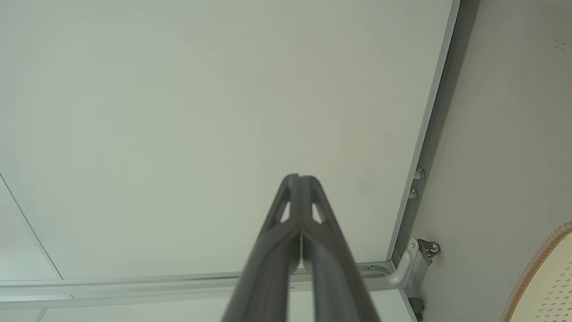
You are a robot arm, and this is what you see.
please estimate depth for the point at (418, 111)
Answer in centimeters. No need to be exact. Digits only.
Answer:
80
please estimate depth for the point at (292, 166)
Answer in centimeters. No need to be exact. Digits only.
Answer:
86
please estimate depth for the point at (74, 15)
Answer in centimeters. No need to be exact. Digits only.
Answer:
63
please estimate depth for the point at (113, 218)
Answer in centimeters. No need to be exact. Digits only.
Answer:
91
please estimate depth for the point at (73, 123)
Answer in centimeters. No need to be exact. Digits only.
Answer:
74
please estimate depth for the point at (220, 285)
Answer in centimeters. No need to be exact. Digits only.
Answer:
102
